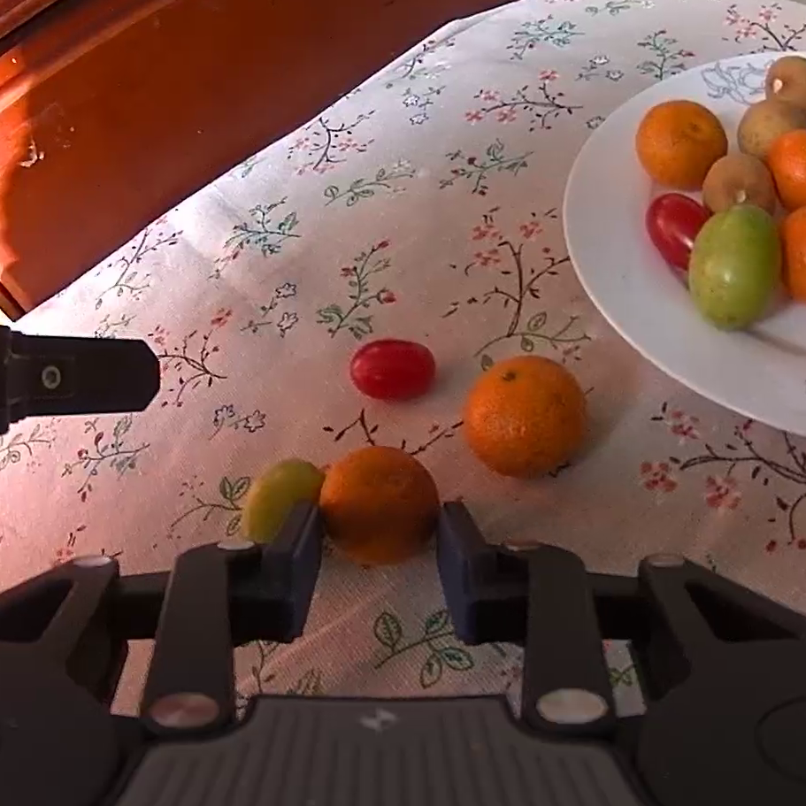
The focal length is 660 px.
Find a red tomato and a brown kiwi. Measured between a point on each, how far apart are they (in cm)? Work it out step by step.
Red tomato: at (393, 371), depth ≈ 20.5 cm
Brown kiwi: at (791, 80), depth ≈ 20.1 cm
Offset in the image plane ≈ 19.2 cm
Depth offset = 20.5 - 20.1 = 0.4 cm
Total distance = √(offset in the image plane² + depth offset²) = √(19.2² + 0.4²) = 19.2 cm
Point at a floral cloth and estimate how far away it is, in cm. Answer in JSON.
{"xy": [408, 211], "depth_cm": 27.9}
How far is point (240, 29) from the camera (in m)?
0.334
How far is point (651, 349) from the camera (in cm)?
17.0
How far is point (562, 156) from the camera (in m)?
0.267
